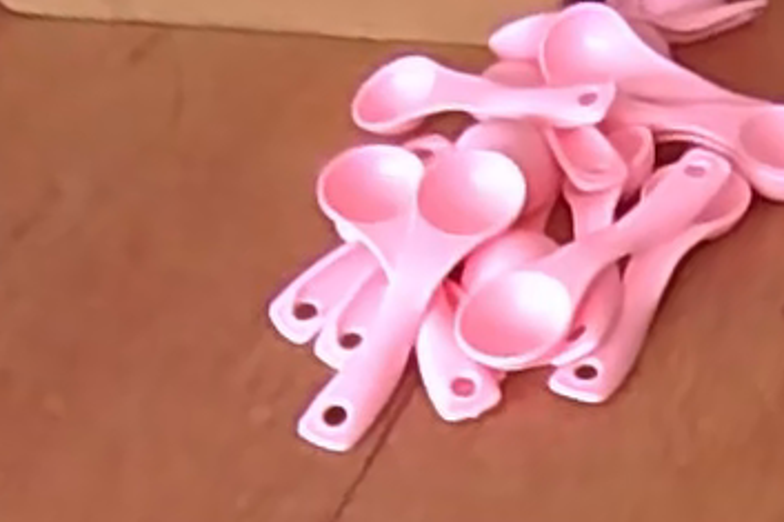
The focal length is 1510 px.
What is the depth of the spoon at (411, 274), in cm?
47.3
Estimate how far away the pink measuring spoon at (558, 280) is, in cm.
47.9
